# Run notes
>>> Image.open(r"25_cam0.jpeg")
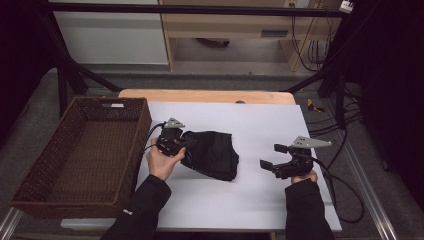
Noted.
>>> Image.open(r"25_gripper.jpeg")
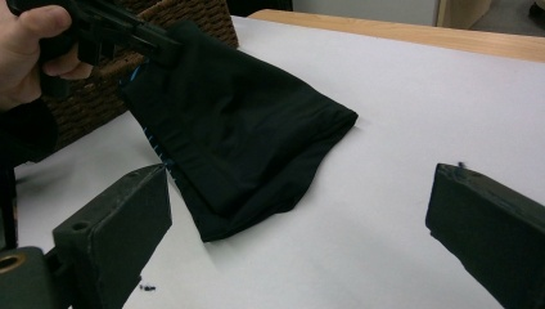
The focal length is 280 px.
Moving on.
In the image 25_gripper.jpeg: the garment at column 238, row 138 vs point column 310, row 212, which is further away garment at column 238, row 138
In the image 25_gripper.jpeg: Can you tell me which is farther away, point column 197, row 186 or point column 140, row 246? point column 197, row 186
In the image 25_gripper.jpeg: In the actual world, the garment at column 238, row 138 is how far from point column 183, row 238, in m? 0.10
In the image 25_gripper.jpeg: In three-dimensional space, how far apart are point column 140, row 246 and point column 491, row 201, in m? 0.09
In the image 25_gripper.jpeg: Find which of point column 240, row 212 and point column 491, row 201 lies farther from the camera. point column 240, row 212
